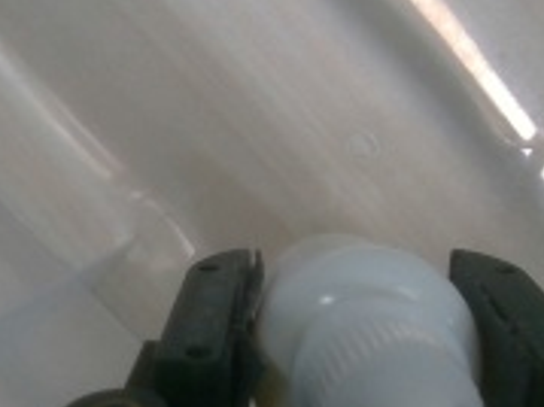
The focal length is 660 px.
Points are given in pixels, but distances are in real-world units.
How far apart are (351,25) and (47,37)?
66 millimetres

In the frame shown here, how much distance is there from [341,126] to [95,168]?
0.184ft

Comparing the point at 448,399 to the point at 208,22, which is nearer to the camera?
the point at 448,399

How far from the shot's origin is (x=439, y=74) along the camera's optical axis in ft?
0.477

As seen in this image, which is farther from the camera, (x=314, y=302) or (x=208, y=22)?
(x=208, y=22)

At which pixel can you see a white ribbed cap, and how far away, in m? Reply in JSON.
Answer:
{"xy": [375, 384], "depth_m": 0.070}

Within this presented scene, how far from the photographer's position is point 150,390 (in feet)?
0.240

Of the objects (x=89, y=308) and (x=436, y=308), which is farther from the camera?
(x=89, y=308)

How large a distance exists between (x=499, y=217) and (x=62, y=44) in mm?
105

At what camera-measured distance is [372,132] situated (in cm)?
14.8

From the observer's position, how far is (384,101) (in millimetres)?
147

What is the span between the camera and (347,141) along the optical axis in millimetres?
148

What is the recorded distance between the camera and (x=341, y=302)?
0.267ft

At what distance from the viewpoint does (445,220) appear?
0.494 feet

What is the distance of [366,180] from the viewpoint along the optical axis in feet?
0.491

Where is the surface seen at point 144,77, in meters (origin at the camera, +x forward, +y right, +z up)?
(0.148, -0.028, 0.027)

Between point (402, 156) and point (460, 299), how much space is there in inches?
2.52

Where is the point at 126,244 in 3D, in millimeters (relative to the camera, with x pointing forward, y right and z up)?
(154, -34, -10)
